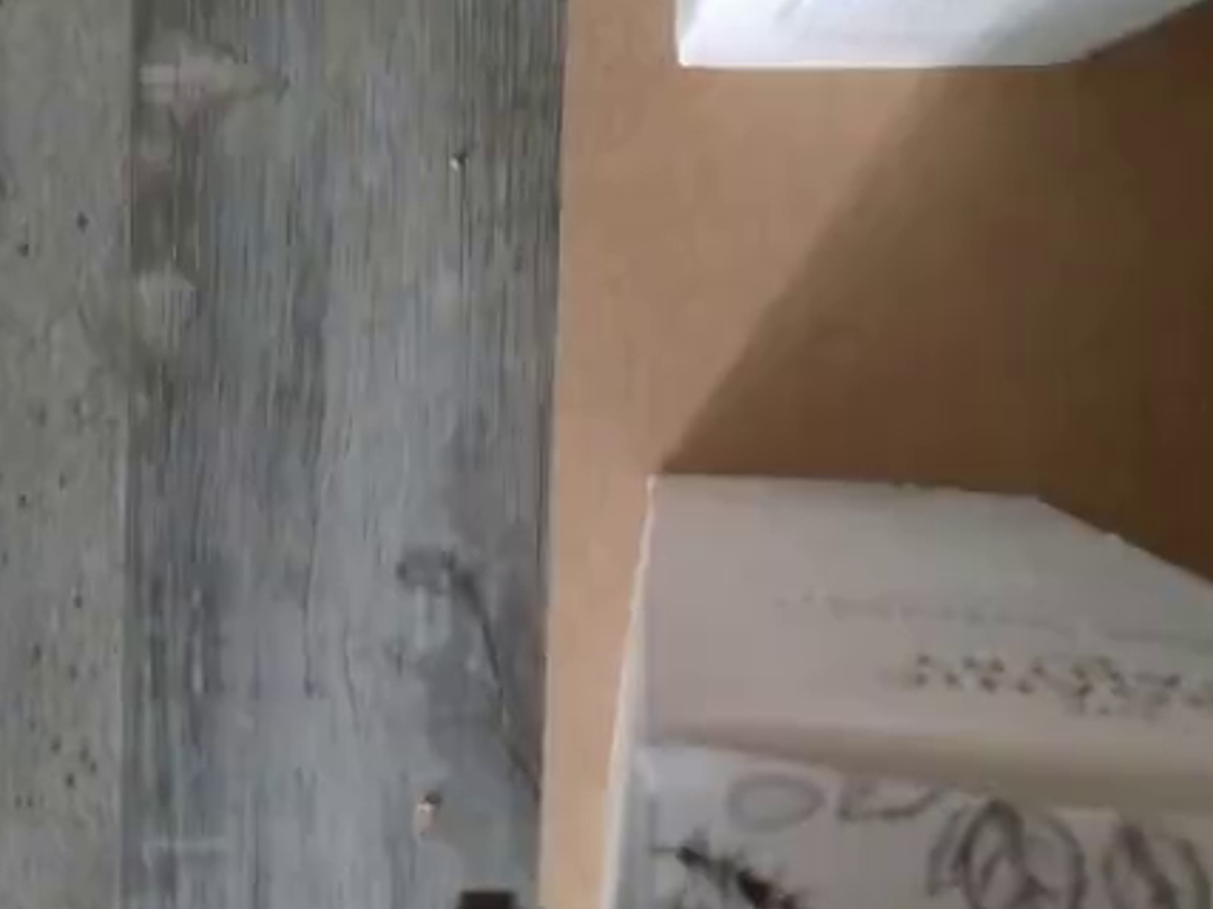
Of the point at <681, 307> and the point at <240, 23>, the point at <681, 307> is higher.
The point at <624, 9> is 7 cm above the floor.
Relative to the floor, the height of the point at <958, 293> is 7 cm.
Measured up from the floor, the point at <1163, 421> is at 8 cm.
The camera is 36 cm above the floor.
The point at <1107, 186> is 8 cm above the floor.
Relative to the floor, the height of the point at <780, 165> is 7 cm.
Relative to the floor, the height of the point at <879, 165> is 7 cm.
